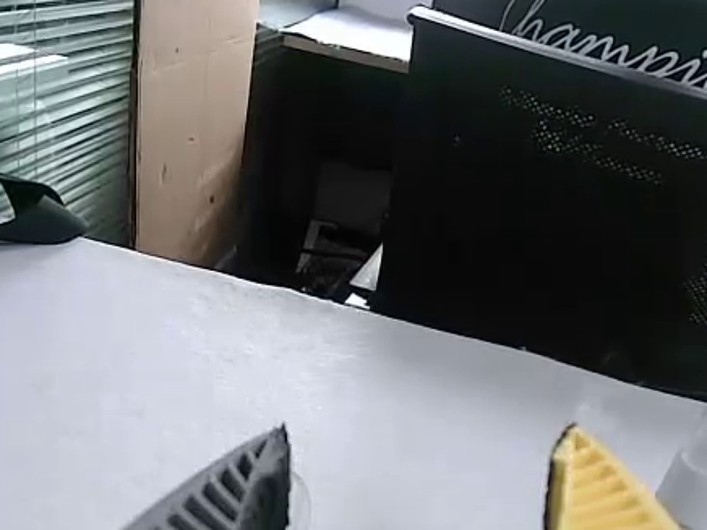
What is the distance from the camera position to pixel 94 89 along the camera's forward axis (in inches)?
36.14

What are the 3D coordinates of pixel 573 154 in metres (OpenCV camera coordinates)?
(0.155, -0.078, 0.523)

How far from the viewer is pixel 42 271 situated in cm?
47.5

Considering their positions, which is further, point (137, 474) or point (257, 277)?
point (257, 277)

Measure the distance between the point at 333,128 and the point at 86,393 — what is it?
5.007 feet

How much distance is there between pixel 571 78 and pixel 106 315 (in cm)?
33.1

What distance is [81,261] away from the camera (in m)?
0.497

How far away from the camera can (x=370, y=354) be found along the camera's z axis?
463 millimetres

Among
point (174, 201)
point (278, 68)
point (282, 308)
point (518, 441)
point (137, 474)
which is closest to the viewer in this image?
point (137, 474)

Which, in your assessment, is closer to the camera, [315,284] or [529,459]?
[529,459]

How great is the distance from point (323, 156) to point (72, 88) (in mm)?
1040

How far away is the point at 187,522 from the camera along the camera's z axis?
0.098m

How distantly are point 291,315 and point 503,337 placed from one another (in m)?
0.238

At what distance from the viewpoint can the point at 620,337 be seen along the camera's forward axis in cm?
61.4

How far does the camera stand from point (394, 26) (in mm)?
1853

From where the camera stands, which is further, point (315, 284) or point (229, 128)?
point (315, 284)

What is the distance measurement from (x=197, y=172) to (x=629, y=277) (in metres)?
0.822

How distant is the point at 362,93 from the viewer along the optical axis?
1.792m

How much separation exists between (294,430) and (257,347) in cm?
7.7

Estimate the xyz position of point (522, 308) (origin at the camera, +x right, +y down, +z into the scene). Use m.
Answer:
(0.144, 0.037, 0.623)

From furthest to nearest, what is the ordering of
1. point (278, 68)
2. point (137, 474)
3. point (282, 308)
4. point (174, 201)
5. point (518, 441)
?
point (278, 68)
point (174, 201)
point (282, 308)
point (518, 441)
point (137, 474)

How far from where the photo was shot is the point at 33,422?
1.157ft

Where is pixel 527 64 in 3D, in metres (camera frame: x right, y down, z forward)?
(0.114, -0.131, 0.486)
